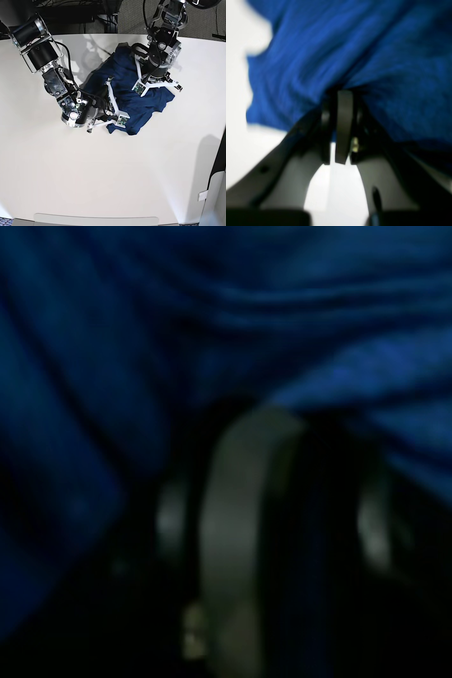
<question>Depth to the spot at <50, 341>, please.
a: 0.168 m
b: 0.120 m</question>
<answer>b</answer>
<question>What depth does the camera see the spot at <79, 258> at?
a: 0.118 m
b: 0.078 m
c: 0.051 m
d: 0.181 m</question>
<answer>a</answer>
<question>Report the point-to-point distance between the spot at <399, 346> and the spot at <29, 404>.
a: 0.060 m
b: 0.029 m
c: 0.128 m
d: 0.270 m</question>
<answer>a</answer>
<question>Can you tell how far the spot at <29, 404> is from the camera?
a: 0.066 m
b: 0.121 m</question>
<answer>b</answer>
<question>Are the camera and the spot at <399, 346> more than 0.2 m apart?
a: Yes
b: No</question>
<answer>b</answer>
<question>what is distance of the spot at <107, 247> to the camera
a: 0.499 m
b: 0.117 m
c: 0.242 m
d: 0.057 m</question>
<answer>b</answer>
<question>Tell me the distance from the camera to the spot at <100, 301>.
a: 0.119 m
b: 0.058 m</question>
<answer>a</answer>
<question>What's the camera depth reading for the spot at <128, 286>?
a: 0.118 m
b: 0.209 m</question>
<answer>a</answer>
